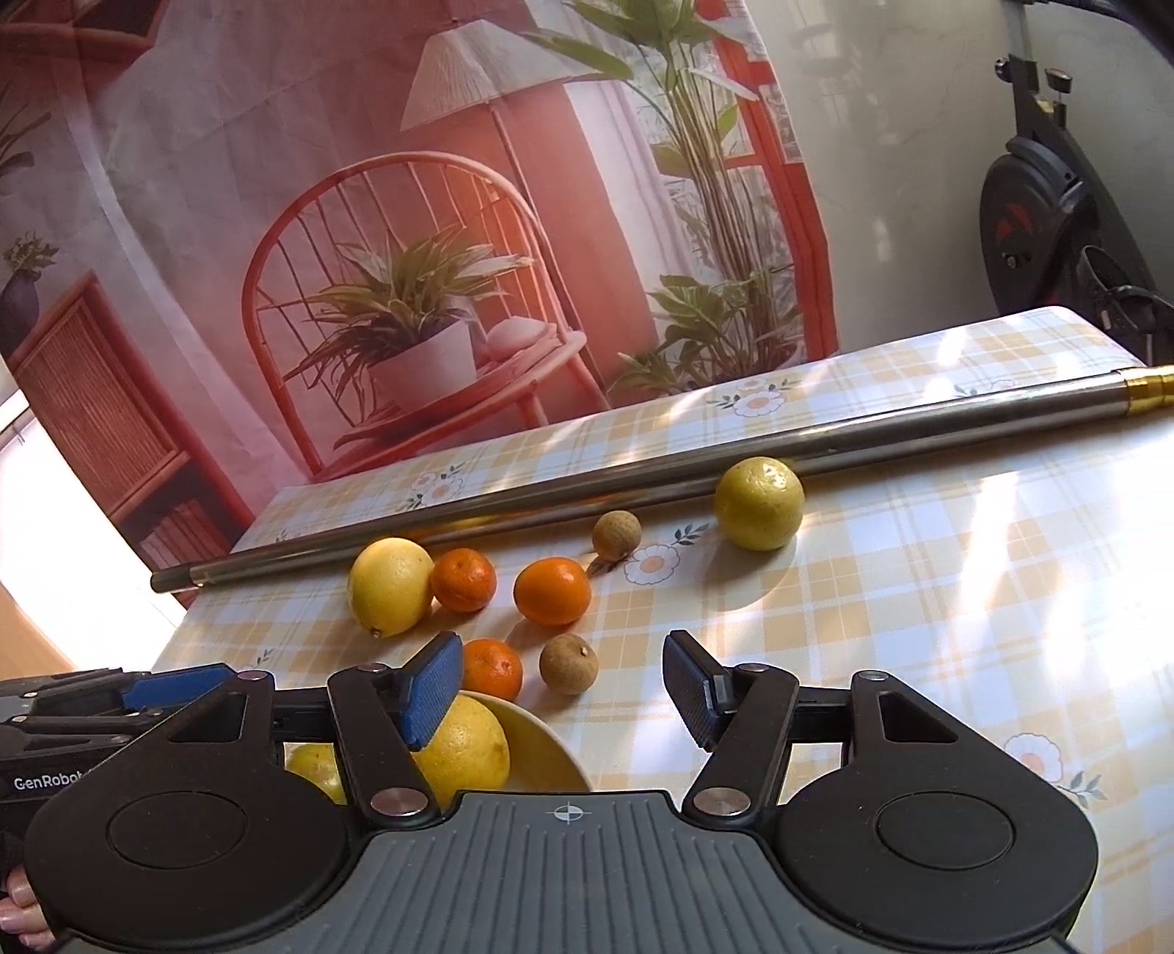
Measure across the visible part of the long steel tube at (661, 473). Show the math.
Real span ≈ 2.7 cm
Edges: (659, 457), (667, 502)
Apparent span = √((667 − 659)² + (502 − 457)²) = 46 px
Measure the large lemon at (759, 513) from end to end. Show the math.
Real span ≈ 4.6 cm
Edges: (759, 457), (759, 550)
Apparent span = 550 − 457 = 93 px
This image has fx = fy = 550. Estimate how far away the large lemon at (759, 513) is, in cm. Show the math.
Depth = focal length × real span / apparent span = 550 × 4.6 / 93 = 27.2 cm
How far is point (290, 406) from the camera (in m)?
0.644
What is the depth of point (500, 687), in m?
0.246
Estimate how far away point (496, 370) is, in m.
0.717
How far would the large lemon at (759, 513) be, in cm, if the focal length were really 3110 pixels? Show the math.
Depth = focal length × real span / apparent span = 3110 × 4.6 / 93 = 153.8 cm
